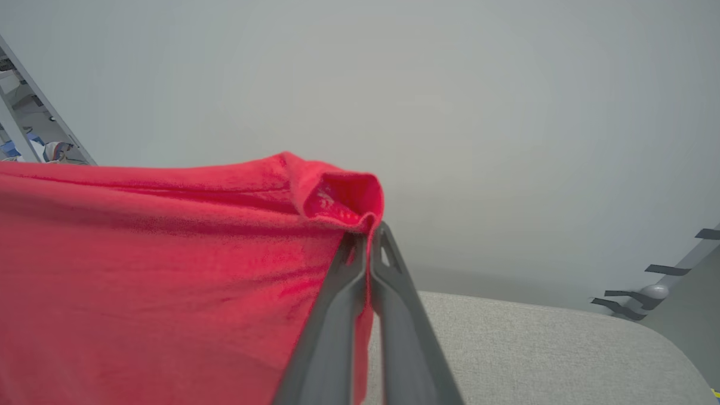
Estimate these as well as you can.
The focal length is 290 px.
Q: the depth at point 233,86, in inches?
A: 16.3 inches
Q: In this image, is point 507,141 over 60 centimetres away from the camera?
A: no
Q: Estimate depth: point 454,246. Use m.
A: 0.553 metres
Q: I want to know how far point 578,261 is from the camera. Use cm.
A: 52.3 centimetres
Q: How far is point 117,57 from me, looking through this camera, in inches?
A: 16.3 inches
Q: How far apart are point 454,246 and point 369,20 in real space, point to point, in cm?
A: 40.3 centimetres
